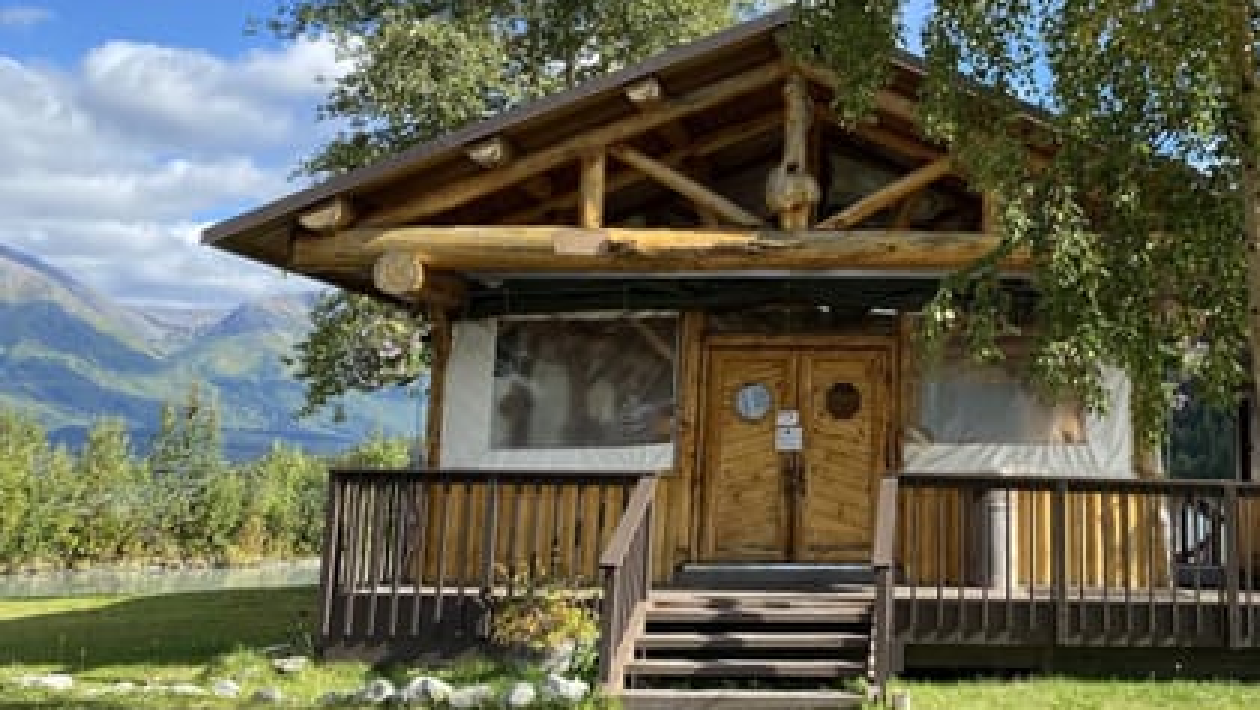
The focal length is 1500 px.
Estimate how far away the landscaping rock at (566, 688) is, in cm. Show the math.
Endpoints: (542, 689), (589, 689)
Real size ≈ 28.9 cm
Size in pixels = 589 - 542 = 47 px
Depth = focal length × real size / size in pixels = 1500 × 28.9 / 47 = 922.3 cm
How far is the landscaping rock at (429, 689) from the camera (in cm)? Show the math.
Endpoints: (400, 690), (453, 692)
Real size ≈ 33.0 cm
Size in pixels = √((453 - 400)² + (692 - 690)²) = 53 px
Depth = focal length × real size / size in pixels = 1500 × 33.0 / 53 = 934.0 cm
